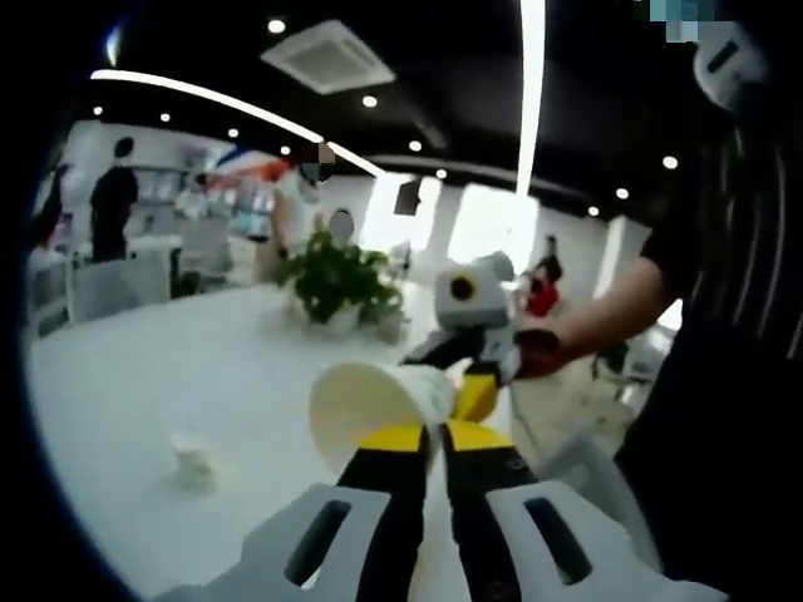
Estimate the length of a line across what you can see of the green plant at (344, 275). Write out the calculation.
True span ≈ 24.6 cm
Edge pixels: (328, 320), (356, 246)
Apparent span = √((356 − 328)² + (320 − 246)²) = 79 px
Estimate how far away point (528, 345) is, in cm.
27.8
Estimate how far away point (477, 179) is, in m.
4.964
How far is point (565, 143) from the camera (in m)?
2.733
